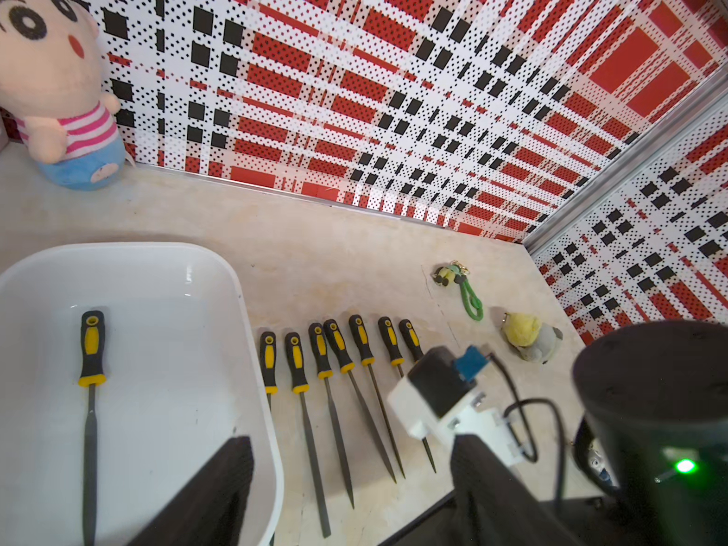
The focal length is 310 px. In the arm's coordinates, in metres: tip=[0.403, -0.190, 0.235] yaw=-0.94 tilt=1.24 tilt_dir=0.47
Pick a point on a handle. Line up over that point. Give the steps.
Handle: at (91, 319)
Going straight down, the gripper lands at: (233, 527)
Gap right in the image ≈ -0.156 m
Gap up in the image ≈ 0.130 m
Image right, in the arm's axes = (cos(yaw), sin(yaw)) = (cos(-0.94), sin(-0.94)) = (0.590, -0.808)
Image up, in the arm's axes = (-sin(yaw), cos(yaw)) = (0.808, 0.590)
Move = gap right × image right + gap up × image up = -0.156 × (0.590, -0.808) + 0.130 × (0.808, 0.590) = (0.013, 0.203) m
New position = tip + move = (0.403, -0.190) + (0.013, 0.203) = (0.416, 0.013) m
Distance to move = √(0.013² + 0.203²) = 0.203 m
Lined up to begin with (within 0.02 m)? 0.203 ≥ 0.02, so no
